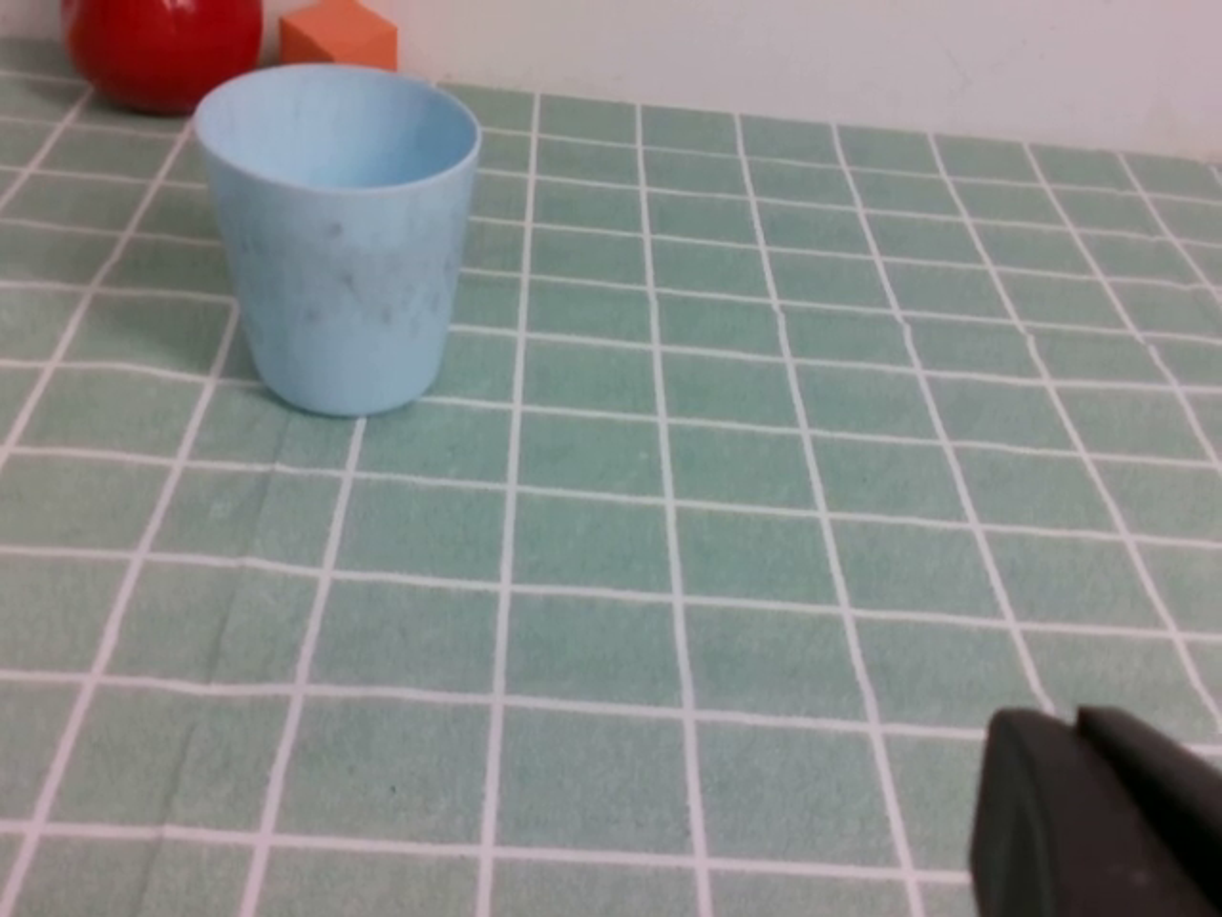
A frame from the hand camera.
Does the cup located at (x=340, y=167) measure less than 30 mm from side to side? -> No.
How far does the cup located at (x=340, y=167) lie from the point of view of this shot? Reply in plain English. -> 371 mm or so.
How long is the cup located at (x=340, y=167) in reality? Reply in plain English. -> Looks like 106 mm.
